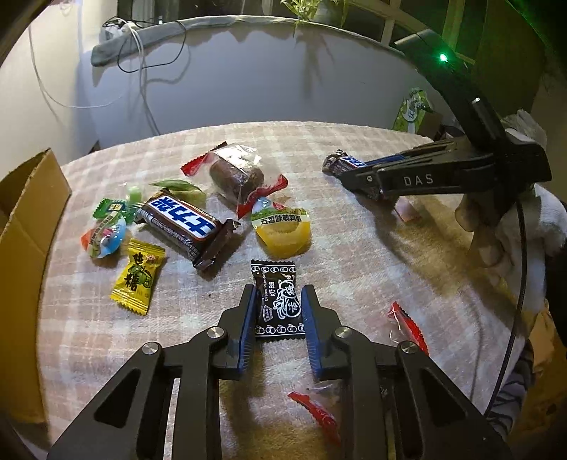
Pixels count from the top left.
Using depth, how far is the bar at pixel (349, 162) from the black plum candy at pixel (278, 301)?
Going straight from the bar at pixel (349, 162) to the black plum candy at pixel (278, 301) covers 6.0 in.
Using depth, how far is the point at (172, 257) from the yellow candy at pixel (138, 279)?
Going straight from the point at (172, 257) to the yellow candy at pixel (138, 279) covers 1.2 in.
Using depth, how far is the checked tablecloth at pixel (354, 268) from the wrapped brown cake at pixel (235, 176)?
Going straight from the checked tablecloth at pixel (354, 268) to the wrapped brown cake at pixel (235, 176) covers 4.3 in.
